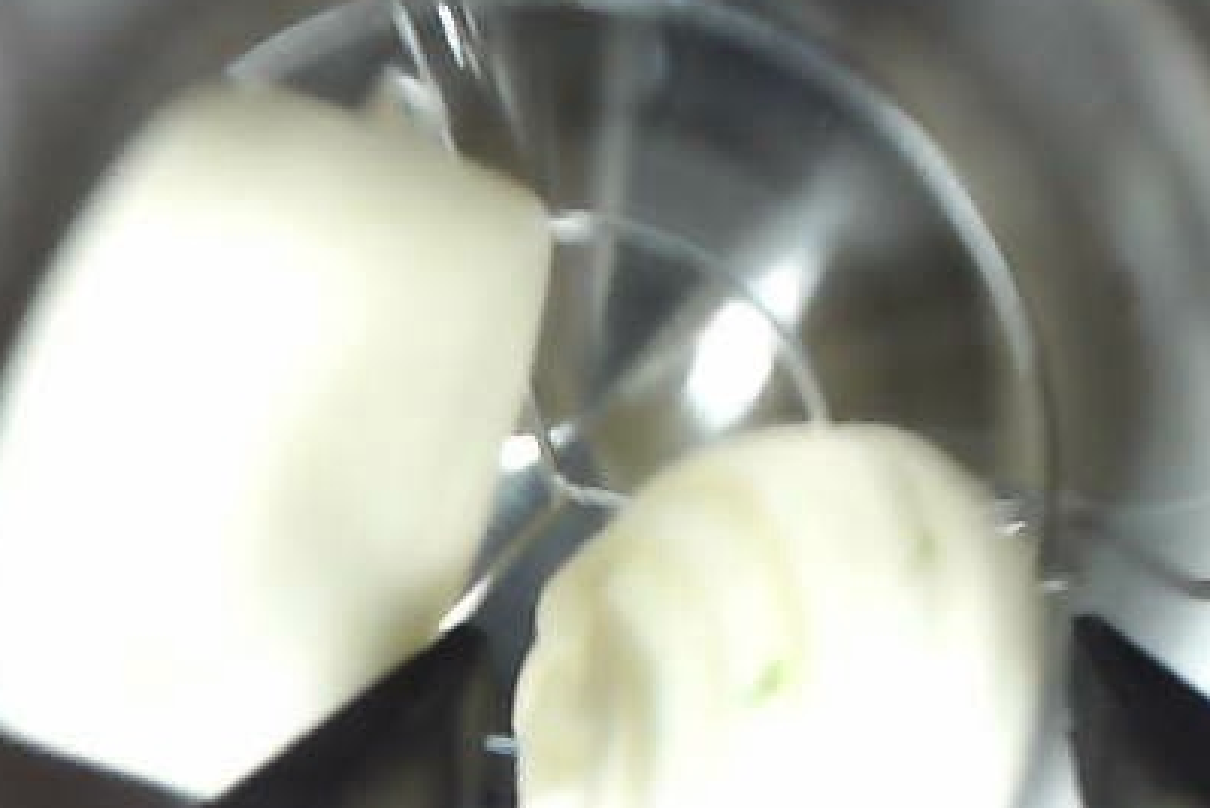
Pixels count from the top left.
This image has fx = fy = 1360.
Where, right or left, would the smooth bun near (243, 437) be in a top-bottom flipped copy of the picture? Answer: left
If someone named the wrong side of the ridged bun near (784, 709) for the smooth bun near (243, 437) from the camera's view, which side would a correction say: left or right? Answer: left
